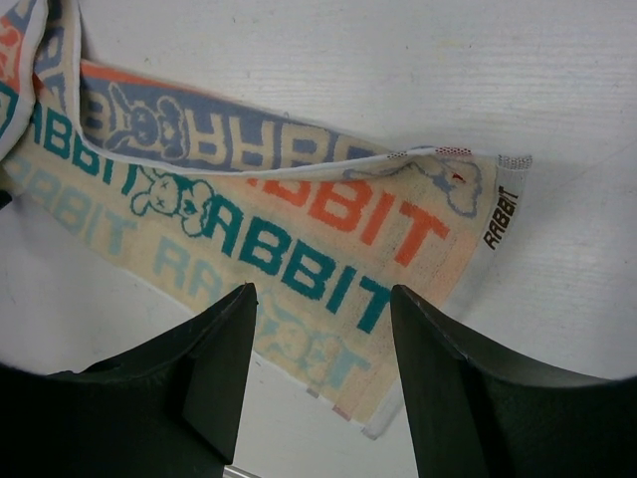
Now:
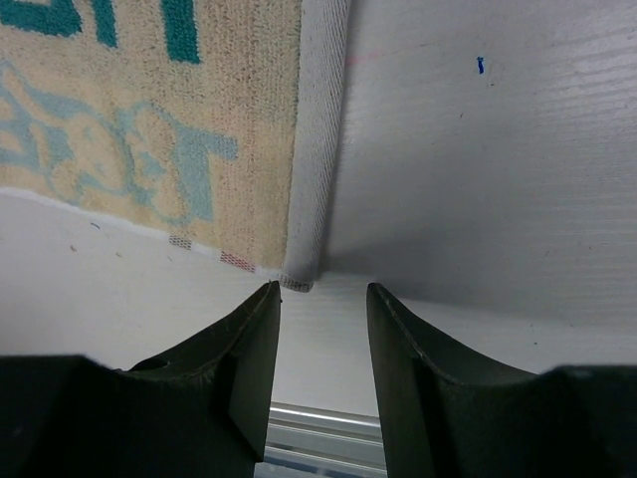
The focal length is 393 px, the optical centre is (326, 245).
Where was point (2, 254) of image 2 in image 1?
hidden
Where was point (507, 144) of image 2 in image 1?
hidden
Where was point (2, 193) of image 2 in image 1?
hidden
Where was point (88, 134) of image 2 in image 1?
[286, 327]
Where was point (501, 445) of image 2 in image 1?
on the gripper
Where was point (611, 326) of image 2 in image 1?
out of view
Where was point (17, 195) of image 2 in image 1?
hidden
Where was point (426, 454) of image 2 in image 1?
on the gripper
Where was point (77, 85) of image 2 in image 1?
[296, 309]
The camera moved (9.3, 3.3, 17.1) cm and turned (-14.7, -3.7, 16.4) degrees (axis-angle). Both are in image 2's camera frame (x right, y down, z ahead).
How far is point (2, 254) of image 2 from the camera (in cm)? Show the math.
In image 1: hidden, so can't triangulate
Depth ≈ 23.8 cm
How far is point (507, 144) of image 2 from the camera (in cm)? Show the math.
In image 1: hidden, so can't triangulate
Depth ≈ 10.7 cm
